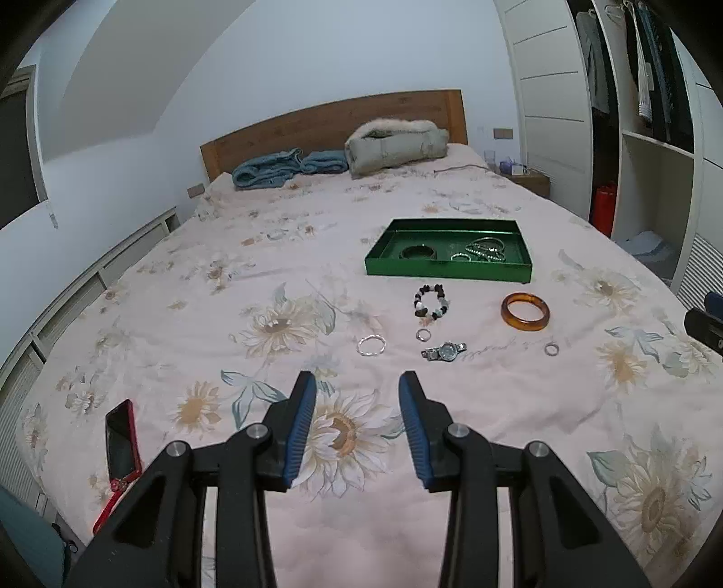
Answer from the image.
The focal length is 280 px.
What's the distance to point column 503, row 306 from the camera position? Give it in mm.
362

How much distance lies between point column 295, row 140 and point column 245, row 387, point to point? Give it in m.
1.766

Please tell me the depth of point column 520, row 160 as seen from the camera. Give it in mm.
1635

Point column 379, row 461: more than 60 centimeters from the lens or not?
No

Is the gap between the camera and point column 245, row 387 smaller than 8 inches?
No

